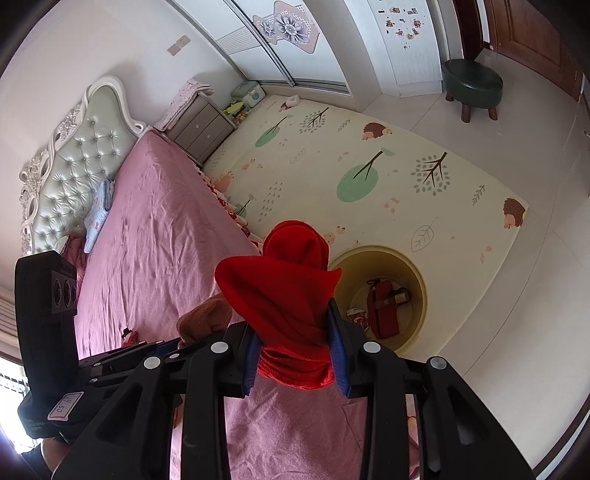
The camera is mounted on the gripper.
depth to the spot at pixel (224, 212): 800 millimetres
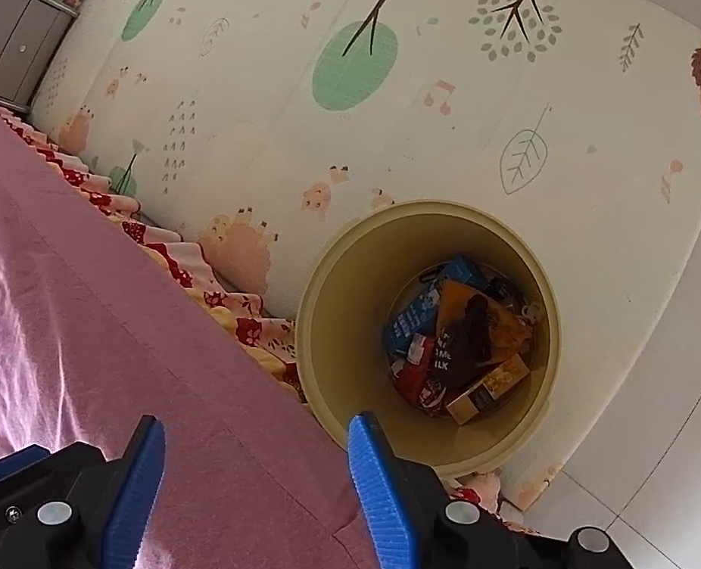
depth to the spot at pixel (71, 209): 611 millimetres
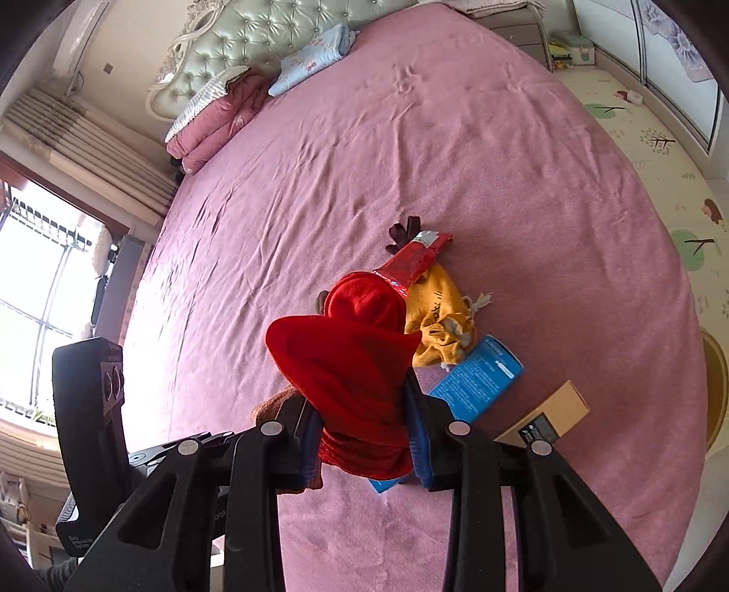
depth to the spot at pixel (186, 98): 1261 millimetres
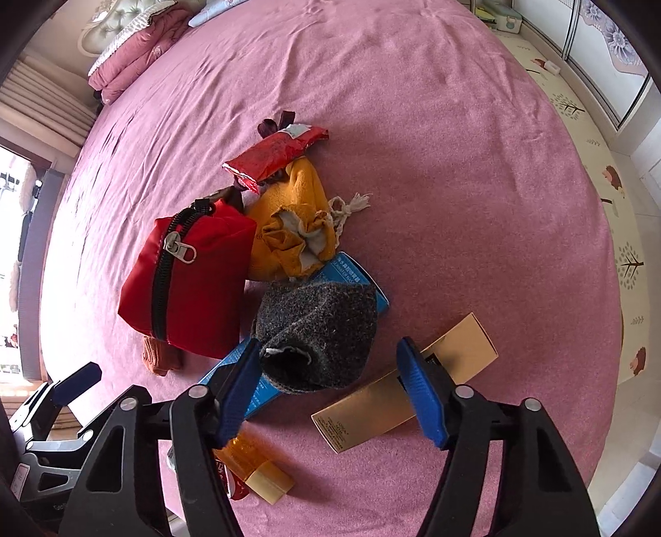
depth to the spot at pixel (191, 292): 142 millimetres
